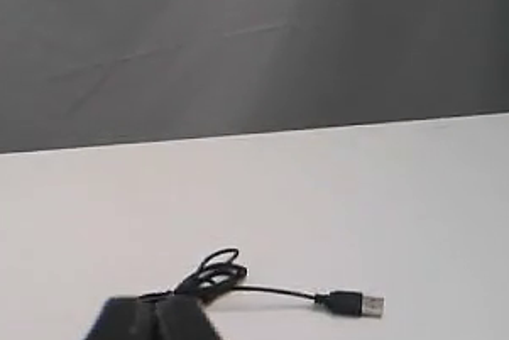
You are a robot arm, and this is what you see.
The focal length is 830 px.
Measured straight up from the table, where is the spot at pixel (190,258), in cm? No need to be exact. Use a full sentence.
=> Measured up from the table, the spot at pixel (190,258) is at 0 cm.
